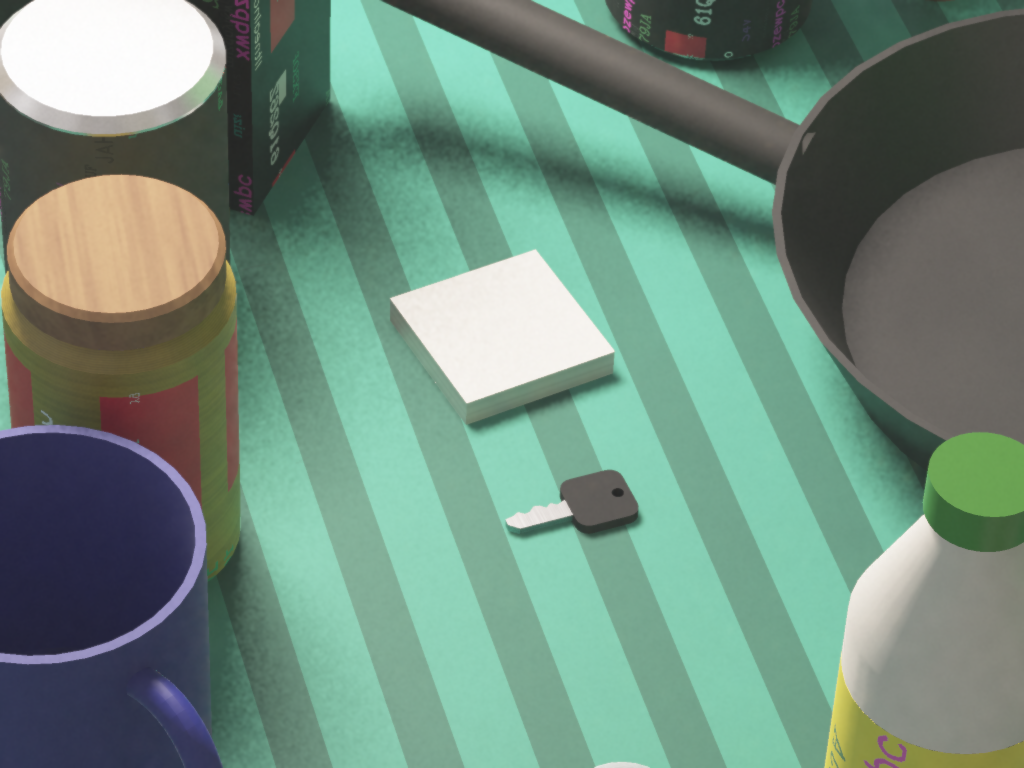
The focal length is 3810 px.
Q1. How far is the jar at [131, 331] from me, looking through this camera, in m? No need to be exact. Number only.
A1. 1.1

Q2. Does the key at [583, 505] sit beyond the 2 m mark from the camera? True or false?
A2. False

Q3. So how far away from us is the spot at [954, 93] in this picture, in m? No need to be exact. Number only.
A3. 1.3

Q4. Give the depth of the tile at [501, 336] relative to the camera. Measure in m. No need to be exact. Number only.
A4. 1.3

